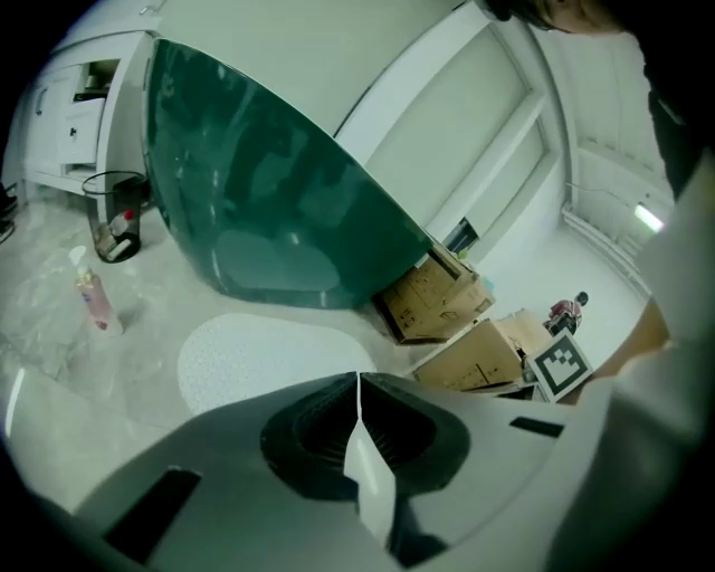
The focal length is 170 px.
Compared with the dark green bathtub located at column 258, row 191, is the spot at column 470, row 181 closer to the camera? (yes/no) no
